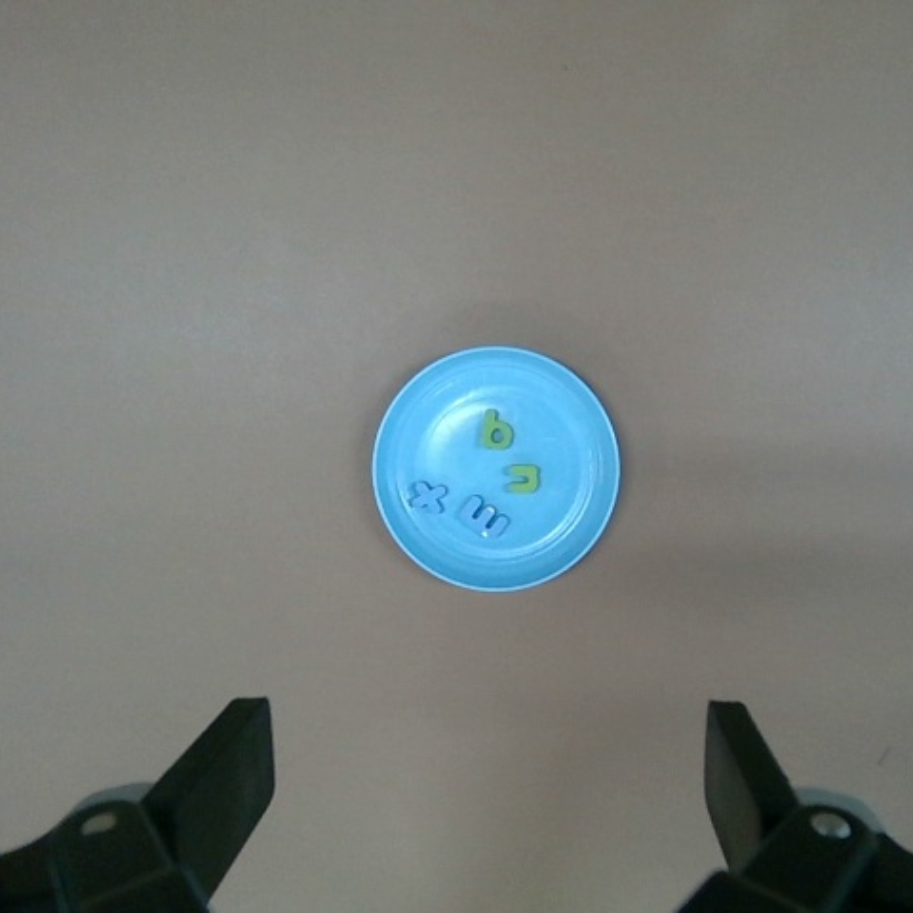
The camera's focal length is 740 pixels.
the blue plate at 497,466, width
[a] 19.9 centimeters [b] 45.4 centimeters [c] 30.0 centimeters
a
